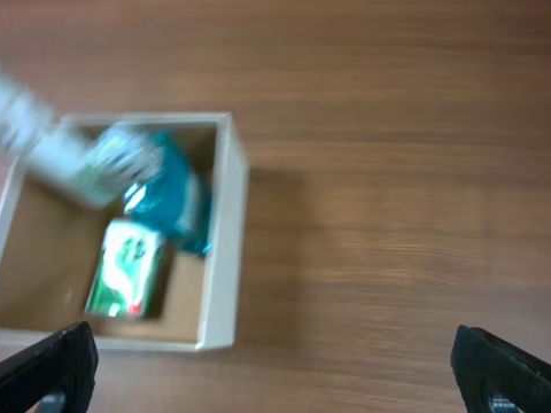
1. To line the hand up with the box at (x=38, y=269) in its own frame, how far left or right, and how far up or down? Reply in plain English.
Move the gripper 22.9 centimeters left and 12.5 centimeters down.
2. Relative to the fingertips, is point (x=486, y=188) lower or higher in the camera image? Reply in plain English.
Point (x=486, y=188) is higher in the camera image.
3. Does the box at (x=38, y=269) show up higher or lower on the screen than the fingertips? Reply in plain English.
In the image, the box at (x=38, y=269) appears higher than the fingertips.
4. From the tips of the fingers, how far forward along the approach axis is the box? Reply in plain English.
21.4 centimeters along the approach axis.
